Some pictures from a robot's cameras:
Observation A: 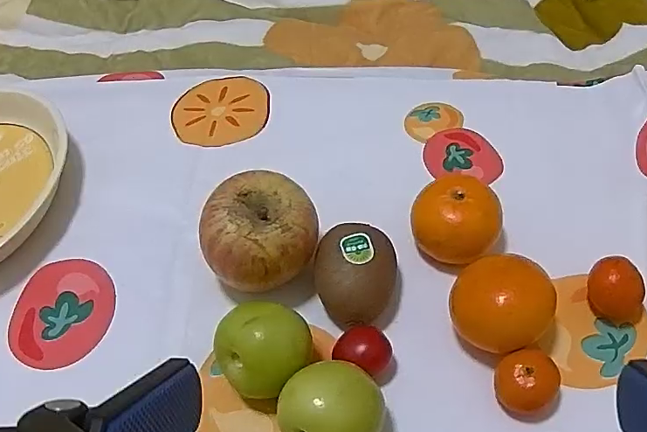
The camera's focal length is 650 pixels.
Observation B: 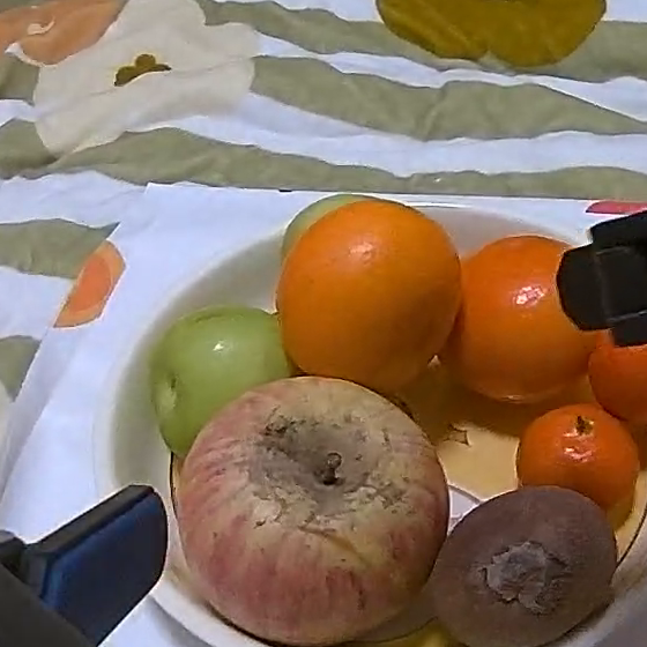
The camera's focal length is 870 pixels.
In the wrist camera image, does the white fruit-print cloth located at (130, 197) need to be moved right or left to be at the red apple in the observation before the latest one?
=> right
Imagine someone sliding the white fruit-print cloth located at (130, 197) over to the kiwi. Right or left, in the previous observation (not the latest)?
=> right
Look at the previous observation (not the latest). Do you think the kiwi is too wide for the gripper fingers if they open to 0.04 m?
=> yes
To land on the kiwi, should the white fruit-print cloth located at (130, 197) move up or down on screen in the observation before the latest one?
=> down
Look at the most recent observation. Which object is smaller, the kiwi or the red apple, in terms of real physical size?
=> the kiwi
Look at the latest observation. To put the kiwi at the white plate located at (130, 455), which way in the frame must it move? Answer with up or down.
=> up
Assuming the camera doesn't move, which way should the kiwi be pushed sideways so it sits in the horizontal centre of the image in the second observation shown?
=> left
